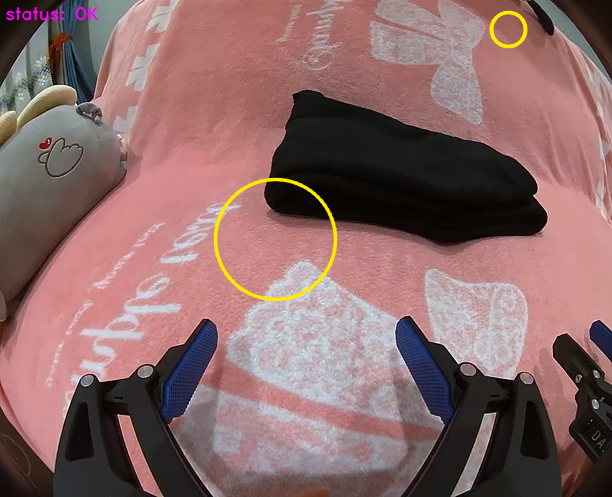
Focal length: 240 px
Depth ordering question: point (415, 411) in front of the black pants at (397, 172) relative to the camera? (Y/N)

Y

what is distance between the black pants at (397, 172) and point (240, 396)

188 mm

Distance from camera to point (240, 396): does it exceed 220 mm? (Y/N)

N

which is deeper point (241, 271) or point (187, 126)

Point (187, 126)

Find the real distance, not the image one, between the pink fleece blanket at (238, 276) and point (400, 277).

118 mm

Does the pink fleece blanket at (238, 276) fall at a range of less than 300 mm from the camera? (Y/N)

Y

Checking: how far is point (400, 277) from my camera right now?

167 mm

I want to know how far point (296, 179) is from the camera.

177 mm

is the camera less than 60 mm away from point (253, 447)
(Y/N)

N

